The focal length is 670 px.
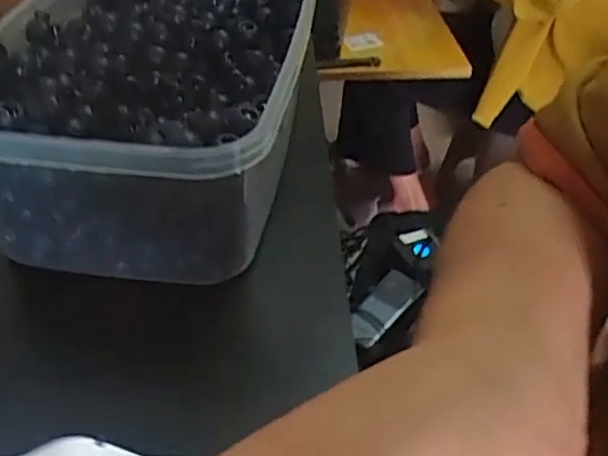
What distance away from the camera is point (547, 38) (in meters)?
1.106

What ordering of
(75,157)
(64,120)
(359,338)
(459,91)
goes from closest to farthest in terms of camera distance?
(75,157)
(64,120)
(359,338)
(459,91)

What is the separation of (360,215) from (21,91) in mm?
1143

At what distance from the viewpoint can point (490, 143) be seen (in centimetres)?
118.3

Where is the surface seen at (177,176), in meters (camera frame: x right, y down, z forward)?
(-0.052, -0.021, 0.276)

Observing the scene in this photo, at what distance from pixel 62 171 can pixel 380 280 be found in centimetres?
63.4

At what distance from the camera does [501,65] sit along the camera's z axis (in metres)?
1.097

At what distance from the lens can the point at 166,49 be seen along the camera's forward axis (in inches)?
15.05

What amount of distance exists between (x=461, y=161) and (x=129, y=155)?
4.418ft

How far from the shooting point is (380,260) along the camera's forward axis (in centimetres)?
90.7

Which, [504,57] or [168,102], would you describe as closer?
[168,102]

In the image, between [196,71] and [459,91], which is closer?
[196,71]

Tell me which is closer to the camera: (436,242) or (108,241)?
(108,241)

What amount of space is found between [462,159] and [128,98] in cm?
126.8

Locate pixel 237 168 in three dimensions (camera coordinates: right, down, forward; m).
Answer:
(-0.028, -0.025, 0.280)

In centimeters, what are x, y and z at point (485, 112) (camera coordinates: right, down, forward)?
(30.9, -19.7, 115.8)

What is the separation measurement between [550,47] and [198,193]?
0.999 meters

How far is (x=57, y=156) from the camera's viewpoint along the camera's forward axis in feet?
0.910

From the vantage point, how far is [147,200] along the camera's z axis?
295 mm

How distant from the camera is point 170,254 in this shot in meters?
0.330

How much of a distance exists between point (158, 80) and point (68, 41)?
0.190ft

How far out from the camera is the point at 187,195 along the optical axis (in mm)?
288

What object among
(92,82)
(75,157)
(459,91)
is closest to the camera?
(75,157)
